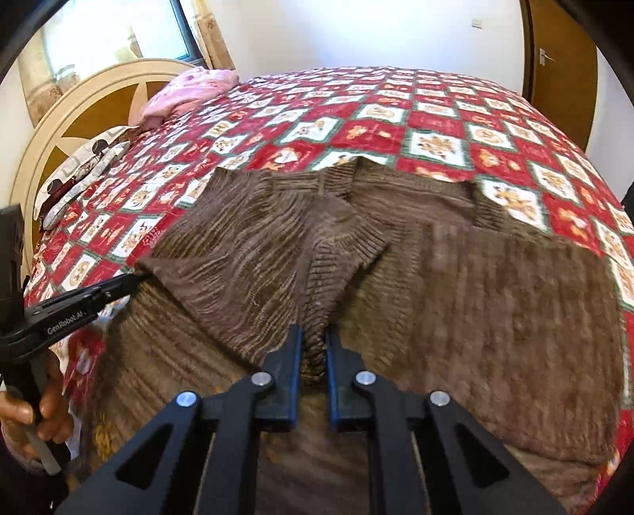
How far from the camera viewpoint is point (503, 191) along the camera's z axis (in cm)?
19.1

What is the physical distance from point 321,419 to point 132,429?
14.9cm

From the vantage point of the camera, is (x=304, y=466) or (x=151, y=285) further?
(x=151, y=285)

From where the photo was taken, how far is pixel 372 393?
0.067 m

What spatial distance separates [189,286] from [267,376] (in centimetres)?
12.6

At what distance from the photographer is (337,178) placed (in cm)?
22.2

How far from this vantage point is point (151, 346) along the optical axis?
0.153 m

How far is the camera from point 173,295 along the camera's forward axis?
0.172 metres

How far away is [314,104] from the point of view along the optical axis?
0.435m

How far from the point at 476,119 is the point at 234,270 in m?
0.485

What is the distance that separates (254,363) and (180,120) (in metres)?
1.039

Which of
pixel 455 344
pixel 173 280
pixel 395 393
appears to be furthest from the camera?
pixel 173 280

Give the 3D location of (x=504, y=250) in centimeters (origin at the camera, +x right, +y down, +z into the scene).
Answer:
(14.2, -1.5, 13.5)

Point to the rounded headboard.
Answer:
(79, 115)

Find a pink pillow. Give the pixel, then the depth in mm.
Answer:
(186,91), 863 mm

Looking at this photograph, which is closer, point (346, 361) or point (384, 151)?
point (346, 361)

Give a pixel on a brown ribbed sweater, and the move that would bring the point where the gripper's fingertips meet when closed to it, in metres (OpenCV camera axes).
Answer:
[476,309], offset (0.099, -0.013, -0.008)

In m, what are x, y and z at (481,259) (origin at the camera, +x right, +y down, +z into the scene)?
(0.118, -0.008, 0.137)

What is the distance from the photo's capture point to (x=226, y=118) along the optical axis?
521 mm

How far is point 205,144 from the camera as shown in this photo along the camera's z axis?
436mm
